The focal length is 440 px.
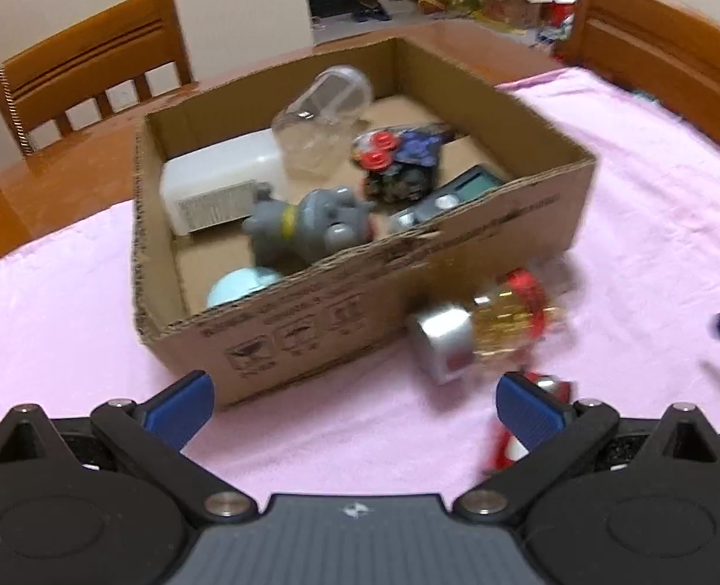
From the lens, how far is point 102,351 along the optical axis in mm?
247

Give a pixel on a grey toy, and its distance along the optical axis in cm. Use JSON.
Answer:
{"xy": [313, 221], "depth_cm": 22.6}

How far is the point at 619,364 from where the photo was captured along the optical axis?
0.700 feet

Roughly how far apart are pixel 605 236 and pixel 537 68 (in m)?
0.30

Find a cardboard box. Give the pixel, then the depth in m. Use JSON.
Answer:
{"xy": [477, 241], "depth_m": 0.205}

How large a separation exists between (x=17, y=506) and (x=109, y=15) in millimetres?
819

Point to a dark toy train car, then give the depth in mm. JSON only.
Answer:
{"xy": [404, 162], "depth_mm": 268}

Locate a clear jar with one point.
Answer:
(322, 116)

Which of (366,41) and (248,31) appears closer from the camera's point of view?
(366,41)

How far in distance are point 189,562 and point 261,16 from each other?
6.987ft

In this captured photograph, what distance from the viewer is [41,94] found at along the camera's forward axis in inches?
21.78

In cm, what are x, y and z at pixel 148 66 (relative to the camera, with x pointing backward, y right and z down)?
(-64.2, -38.3, -40.5)

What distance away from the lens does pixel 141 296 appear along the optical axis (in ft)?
0.57

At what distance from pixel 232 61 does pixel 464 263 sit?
2.01 meters

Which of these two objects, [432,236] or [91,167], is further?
[91,167]

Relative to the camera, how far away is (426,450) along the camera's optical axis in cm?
19.9

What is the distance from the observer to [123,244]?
30.9cm

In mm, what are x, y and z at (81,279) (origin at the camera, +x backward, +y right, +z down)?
(-290, -217, -8)

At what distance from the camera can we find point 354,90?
32.8cm

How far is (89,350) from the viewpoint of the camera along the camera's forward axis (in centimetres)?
24.9

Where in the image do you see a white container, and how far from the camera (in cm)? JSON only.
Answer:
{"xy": [220, 177], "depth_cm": 25.5}

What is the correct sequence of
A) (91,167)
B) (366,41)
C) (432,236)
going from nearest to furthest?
(432,236) < (91,167) < (366,41)
